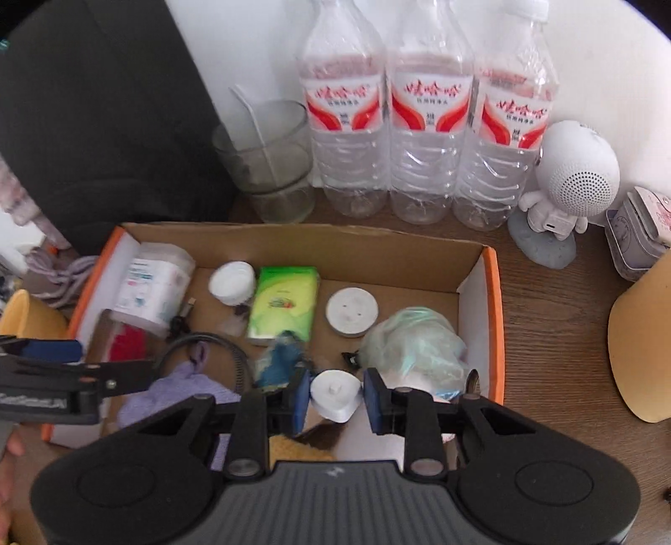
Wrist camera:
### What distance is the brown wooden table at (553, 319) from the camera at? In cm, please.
23.2 centimeters

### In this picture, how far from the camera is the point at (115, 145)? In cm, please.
16.7 centimeters

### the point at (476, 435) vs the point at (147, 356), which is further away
the point at (147, 356)

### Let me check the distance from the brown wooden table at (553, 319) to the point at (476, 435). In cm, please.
23.0 centimeters

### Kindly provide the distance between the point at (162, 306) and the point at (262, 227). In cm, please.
11.8 centimeters

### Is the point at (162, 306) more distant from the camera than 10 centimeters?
yes

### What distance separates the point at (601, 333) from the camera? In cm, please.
21.7 centimeters

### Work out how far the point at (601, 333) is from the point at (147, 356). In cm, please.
41.9 centimeters

